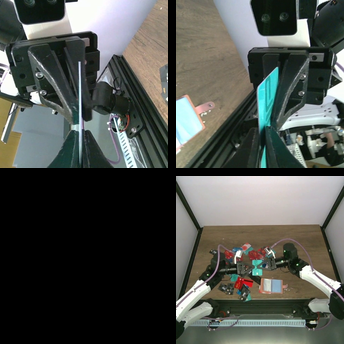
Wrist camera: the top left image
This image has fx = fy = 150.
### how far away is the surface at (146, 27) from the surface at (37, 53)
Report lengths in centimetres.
I'd say 52.4 centimetres.

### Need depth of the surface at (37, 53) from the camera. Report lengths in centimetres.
Estimated at 13.0 centimetres.

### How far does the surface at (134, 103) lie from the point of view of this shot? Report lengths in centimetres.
Around 47.7 centimetres.

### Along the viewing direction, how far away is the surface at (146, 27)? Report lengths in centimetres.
54.5 centimetres or so.

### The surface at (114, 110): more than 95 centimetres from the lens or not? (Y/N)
N.

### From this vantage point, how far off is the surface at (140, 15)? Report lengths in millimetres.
621 millimetres or so.

